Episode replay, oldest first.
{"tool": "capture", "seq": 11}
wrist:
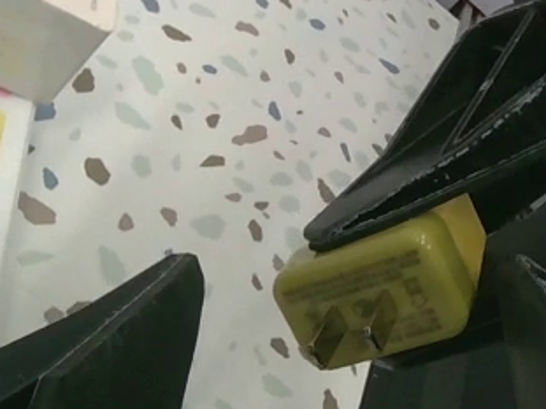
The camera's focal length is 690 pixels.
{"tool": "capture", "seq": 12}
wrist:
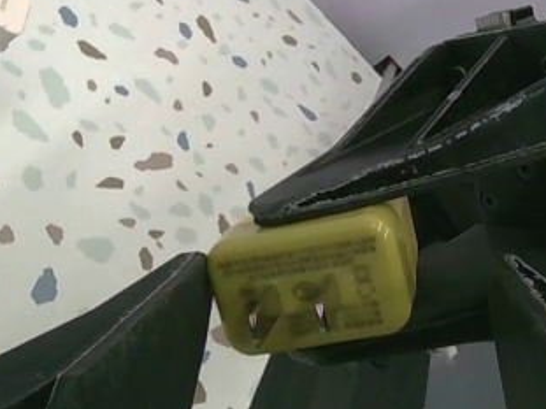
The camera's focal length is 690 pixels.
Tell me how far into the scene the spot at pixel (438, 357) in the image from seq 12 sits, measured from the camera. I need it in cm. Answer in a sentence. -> The spot at pixel (438, 357) in the image from seq 12 is at a depth of 52 centimeters.
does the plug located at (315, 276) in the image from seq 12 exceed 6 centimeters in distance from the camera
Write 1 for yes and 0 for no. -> 1
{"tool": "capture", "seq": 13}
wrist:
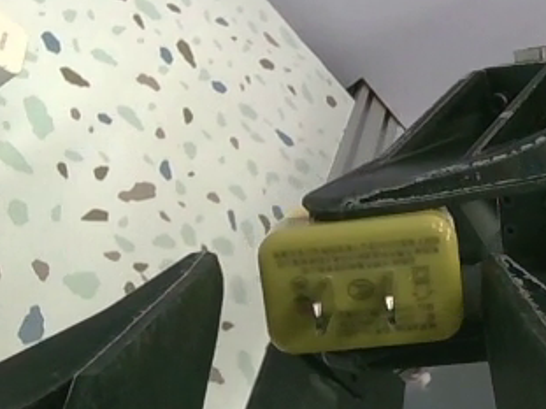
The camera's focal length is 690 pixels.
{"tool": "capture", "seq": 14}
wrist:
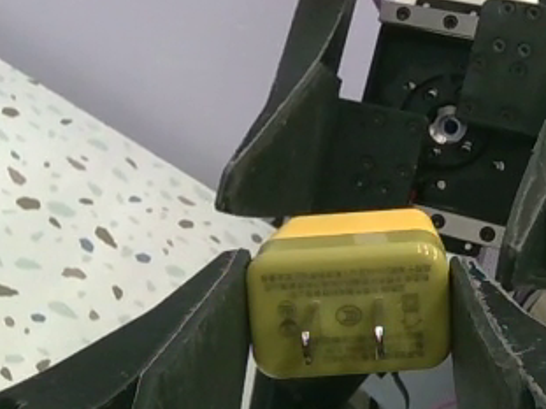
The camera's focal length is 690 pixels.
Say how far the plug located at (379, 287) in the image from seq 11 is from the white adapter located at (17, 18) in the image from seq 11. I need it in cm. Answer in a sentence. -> From the plug located at (379, 287) in the image from seq 11 to the white adapter located at (17, 18) in the image from seq 11 it is 21 centimeters.
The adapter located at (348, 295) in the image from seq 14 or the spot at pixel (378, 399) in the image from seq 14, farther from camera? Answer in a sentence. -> Of the pair the adapter located at (348, 295) in the image from seq 14 and the spot at pixel (378, 399) in the image from seq 14, the one farther out is the spot at pixel (378, 399) in the image from seq 14.
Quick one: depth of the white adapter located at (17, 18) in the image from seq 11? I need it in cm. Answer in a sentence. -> Relative to the camera, the white adapter located at (17, 18) in the image from seq 11 sits at a depth of 28 centimeters.
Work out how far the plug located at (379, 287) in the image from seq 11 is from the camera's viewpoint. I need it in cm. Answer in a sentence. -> Measured from the camera, the plug located at (379, 287) in the image from seq 11 is 15 centimeters away.
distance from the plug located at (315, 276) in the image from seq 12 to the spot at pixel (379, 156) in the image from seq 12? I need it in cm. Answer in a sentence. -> distance from the plug located at (315, 276) in the image from seq 12 to the spot at pixel (379, 156) in the image from seq 12 is roughly 3 centimeters
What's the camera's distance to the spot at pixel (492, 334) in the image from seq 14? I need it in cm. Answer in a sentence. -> The camera is separated from the spot at pixel (492, 334) in the image from seq 14 by 10 centimeters.
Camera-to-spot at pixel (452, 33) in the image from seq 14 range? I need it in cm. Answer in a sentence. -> The estimated depth of the spot at pixel (452, 33) in the image from seq 14 from the camera is 26 centimeters.
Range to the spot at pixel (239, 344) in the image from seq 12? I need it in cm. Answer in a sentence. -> The distance from the camera to the spot at pixel (239, 344) in the image from seq 12 is 15 centimeters.
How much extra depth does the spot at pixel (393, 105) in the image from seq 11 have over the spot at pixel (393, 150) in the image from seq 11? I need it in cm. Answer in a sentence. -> The spot at pixel (393, 105) in the image from seq 11 is more remote from the camera than the spot at pixel (393, 150) in the image from seq 11 by 37 centimeters.
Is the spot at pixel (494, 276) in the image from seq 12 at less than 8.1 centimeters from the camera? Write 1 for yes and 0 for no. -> 0
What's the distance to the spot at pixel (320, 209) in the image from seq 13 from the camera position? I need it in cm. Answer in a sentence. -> The camera is separated from the spot at pixel (320, 209) in the image from seq 13 by 14 centimeters.
